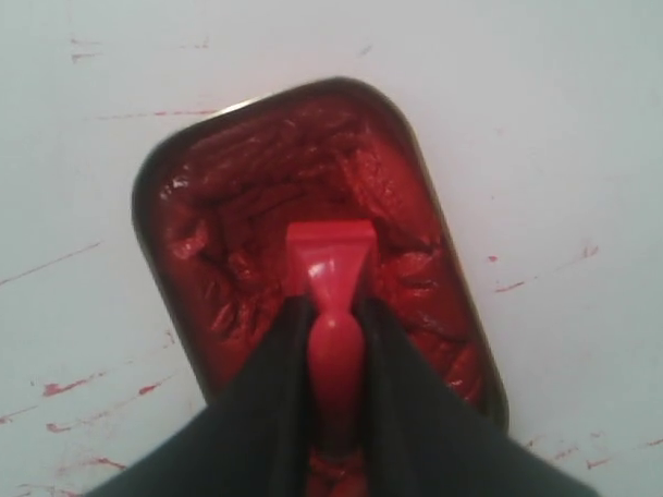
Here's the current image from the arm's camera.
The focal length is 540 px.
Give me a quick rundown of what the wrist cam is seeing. A metal-rimmed rectangular tin with rounded corners sits on a white surface, with wrinkled, glossy red material inside. A red object with a flared, flat end is over the tin, between dark, blurry gripper fingers at the bottom of the frame.
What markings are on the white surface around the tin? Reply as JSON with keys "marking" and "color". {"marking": "scattered streaks and smears", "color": "red"}
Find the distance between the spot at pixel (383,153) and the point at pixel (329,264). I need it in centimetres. 5.7 cm
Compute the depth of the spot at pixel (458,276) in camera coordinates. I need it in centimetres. 16.4 cm
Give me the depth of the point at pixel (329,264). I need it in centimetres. 11.3 cm
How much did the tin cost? Can't tell the tin's price from a photo.
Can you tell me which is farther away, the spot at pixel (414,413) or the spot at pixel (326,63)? the spot at pixel (326,63)
